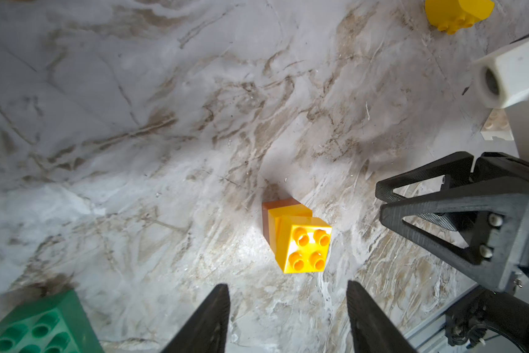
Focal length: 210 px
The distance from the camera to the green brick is 0.13 m.
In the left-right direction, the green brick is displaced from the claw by 0.15 m to the left.
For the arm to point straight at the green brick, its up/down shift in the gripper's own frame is 0.05 m down.
